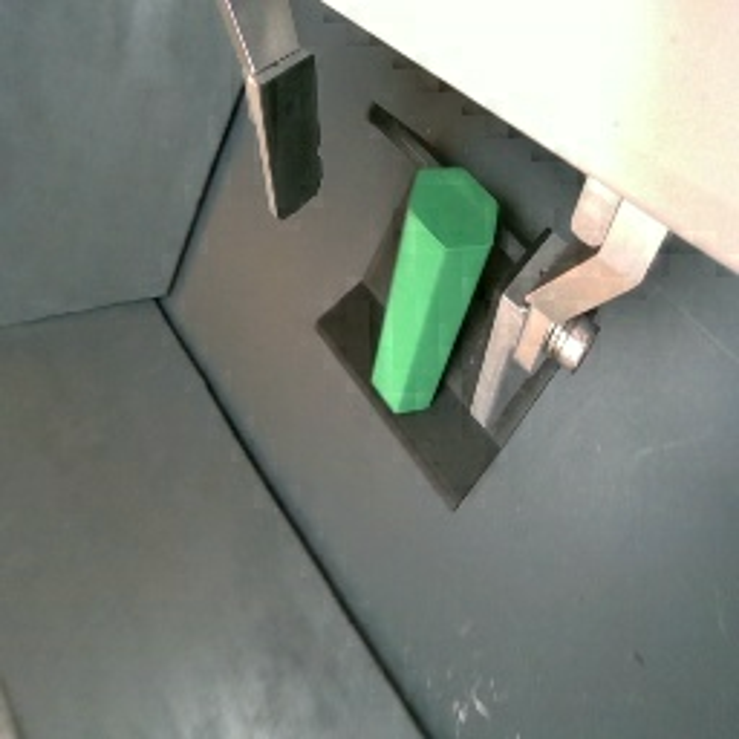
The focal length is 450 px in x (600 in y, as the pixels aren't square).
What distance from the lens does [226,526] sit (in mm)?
346

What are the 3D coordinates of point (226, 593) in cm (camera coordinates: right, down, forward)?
(-9.9, 12.3, 32.9)

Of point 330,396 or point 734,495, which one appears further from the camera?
point 330,396

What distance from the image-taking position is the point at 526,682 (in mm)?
269

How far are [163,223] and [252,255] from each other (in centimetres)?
8.9

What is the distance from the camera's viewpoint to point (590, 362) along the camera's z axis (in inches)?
9.39

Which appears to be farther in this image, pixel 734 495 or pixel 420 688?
pixel 420 688

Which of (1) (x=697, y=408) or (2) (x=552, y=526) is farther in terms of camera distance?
(2) (x=552, y=526)

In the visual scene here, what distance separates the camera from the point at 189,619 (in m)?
0.322

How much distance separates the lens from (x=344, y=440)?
0.323 metres

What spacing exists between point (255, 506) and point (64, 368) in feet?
0.659

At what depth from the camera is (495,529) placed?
0.893 ft

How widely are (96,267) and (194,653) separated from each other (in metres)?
0.258

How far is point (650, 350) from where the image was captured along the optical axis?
224mm

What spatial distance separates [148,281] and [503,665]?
1.192 ft

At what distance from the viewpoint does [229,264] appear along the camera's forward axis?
36.9 centimetres

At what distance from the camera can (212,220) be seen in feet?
1.234

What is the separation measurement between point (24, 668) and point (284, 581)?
18.2 centimetres

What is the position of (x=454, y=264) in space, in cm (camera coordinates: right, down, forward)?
(3.8, -3.2, 18.4)

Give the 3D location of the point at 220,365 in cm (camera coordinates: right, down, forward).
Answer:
(-12.0, -0.3, 38.4)

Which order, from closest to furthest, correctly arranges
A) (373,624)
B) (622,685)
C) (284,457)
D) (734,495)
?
(734,495) < (622,685) < (373,624) < (284,457)

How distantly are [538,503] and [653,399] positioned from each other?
0.073 m

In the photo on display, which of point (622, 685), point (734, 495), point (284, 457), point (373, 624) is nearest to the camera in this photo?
point (734, 495)
